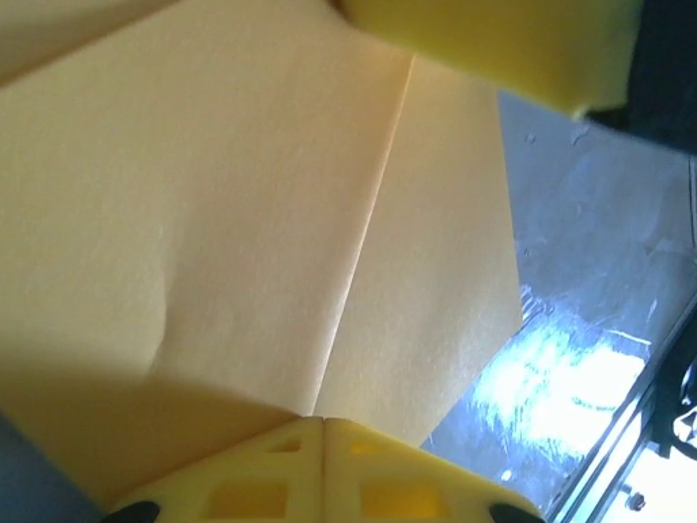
Which is closer: pixel column 213, row 334, pixel column 665, row 269? pixel column 213, row 334
Pixel column 341, row 256 vs pixel column 132, row 143, which is nearer the lens? pixel column 132, row 143
What is the distance between the camera and pixel column 455, row 166 (millimeters)? 105
What's the distance from my viewpoint to pixel column 269, row 190 (millimeters)? 75
